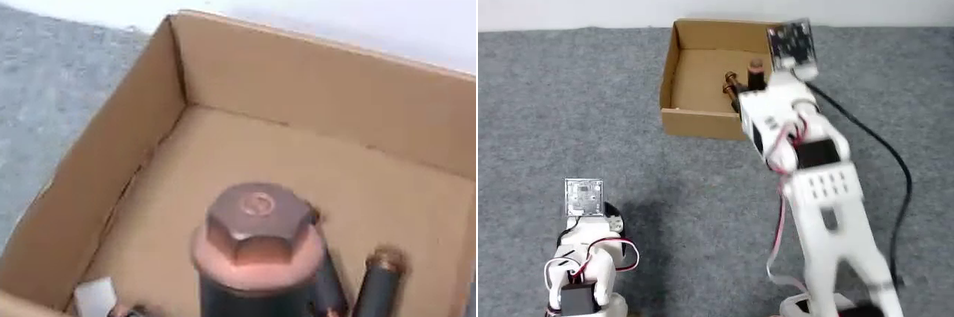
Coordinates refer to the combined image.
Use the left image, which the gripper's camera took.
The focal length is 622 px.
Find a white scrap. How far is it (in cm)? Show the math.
Pixel: (94, 297)
Edge pixels: (76, 310), (116, 299)
Size in pixels = sqrt((116 - 76)^2 + (310 - 299)^2) = 41 px
Physical size ≈ 2.0 cm
Distance = focal length * physical size / size in pixels = 622 * 2.0 / 41 = 30.3 cm
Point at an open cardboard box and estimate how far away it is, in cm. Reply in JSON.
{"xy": [230, 65], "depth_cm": 35.4}
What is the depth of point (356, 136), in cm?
36.9
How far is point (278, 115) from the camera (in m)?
0.375
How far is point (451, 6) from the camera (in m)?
0.361
